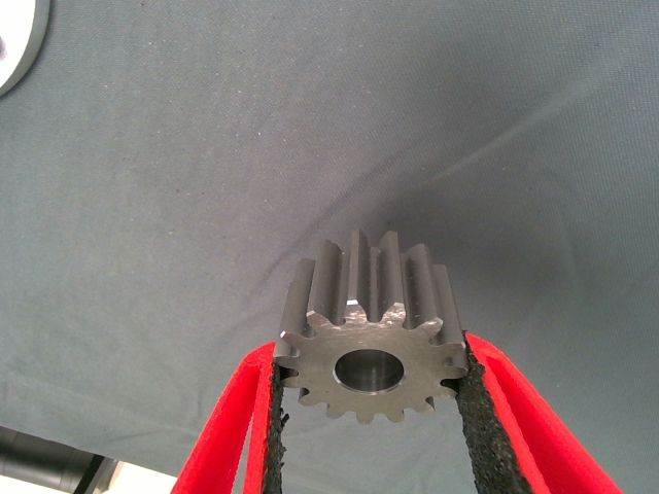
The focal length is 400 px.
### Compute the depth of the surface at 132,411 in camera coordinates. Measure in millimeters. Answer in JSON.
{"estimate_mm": 256}

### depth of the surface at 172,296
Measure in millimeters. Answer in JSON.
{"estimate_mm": 206}

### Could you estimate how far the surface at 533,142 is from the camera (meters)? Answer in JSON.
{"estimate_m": 0.154}

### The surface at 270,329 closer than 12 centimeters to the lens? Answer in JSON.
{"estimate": false}

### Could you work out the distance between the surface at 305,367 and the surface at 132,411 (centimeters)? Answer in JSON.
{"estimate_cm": 22.3}

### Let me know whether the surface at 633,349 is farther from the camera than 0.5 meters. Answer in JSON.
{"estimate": false}

